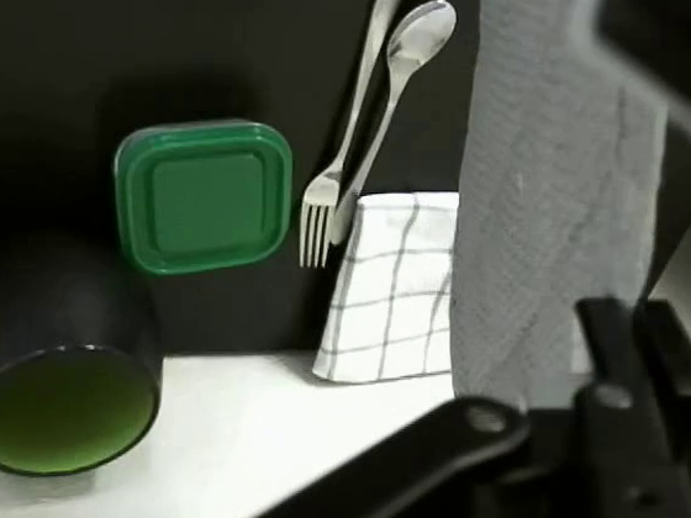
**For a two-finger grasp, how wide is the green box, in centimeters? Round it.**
9 centimetres

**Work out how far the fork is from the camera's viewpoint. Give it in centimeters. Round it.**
55 centimetres

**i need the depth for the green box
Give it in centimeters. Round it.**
48 centimetres

